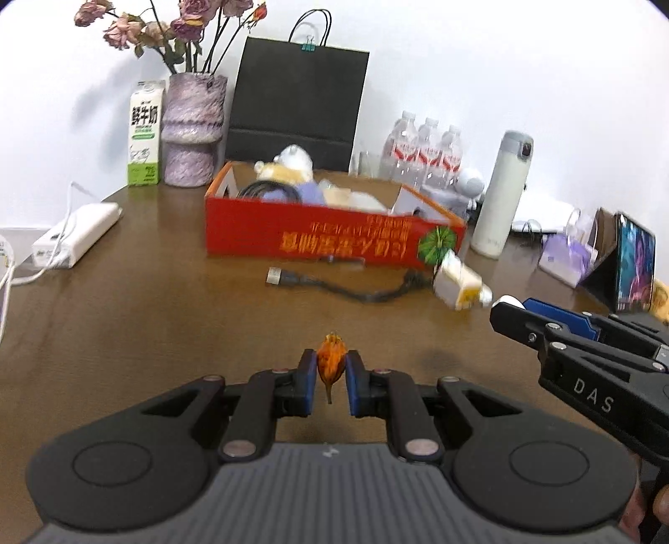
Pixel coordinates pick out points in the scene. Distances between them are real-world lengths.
Q: What's the spatial distance between point x=544, y=224 and point x=267, y=524? Round it.
A: 37 inches.
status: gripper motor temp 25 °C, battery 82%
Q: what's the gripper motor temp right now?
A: 25 °c
Q: Next, the distance between point x=523, y=220 and point x=213, y=196. Round it.
A: 30 inches.
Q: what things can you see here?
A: vase of flowers, carton, black bag, red box, water bottles, white flask, cable, white power strip, tablet, orange bud, gripper
Q: Checking: how far is point x=292, y=84 from the orange bud at x=331, y=360? Round it.
A: 23 inches.
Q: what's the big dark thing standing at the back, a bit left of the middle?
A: it's a black paper bag with handles.
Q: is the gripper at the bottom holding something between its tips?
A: yes, it's got something small pinched between them.
